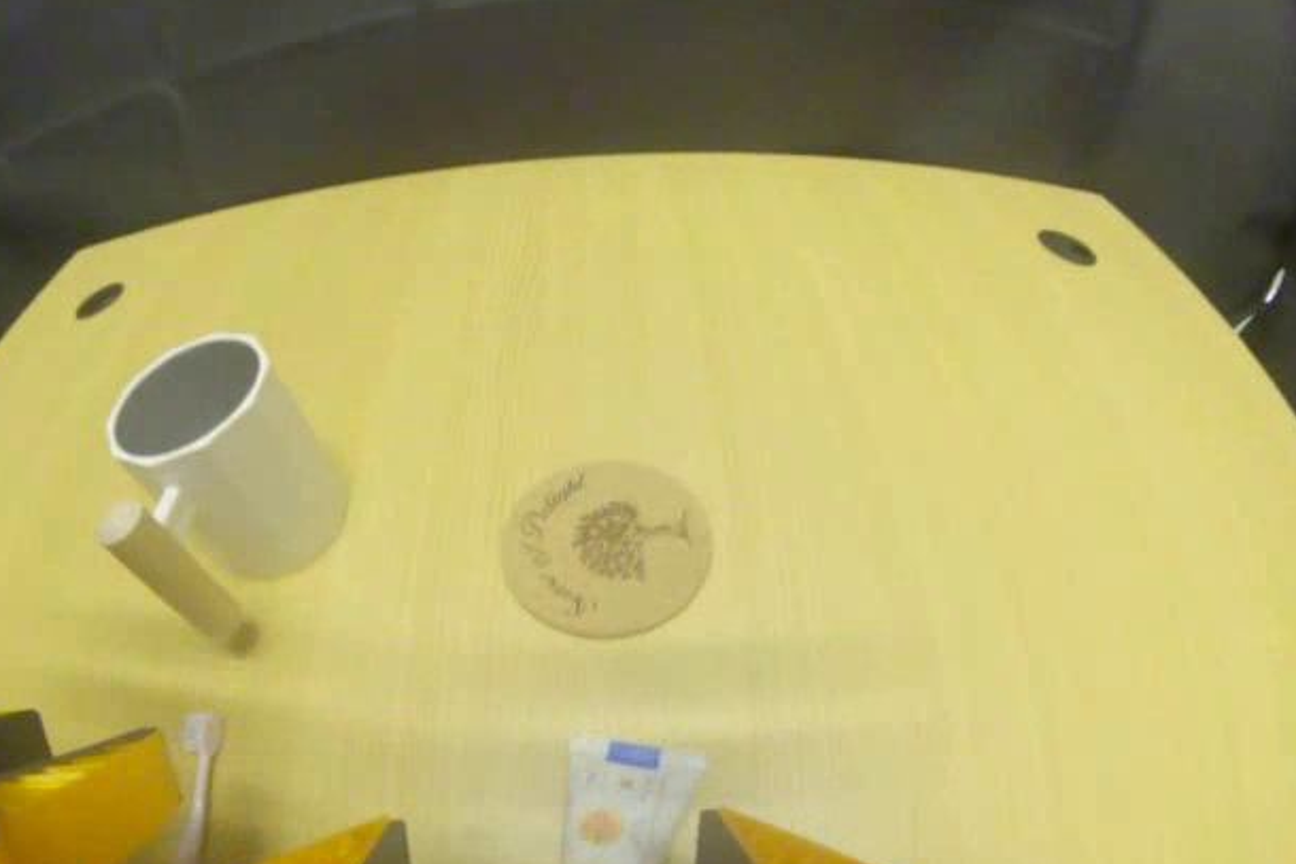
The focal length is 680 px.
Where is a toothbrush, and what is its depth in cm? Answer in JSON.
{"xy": [198, 737], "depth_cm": 26.0}
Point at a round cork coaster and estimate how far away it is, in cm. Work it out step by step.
Pixel: (604, 536)
Endpoints: (502, 550), (710, 550)
Apparent size = 710 - 502 = 208 px
Physical size ~ 9.6 cm
Distance = focal length * physical size / apparent size = 680 * 9.6 / 208 = 31.4 cm
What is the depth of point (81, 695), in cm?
28.3
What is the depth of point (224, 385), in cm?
29.3
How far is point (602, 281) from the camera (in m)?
0.443
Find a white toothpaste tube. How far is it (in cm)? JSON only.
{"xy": [632, 780], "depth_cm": 22.1}
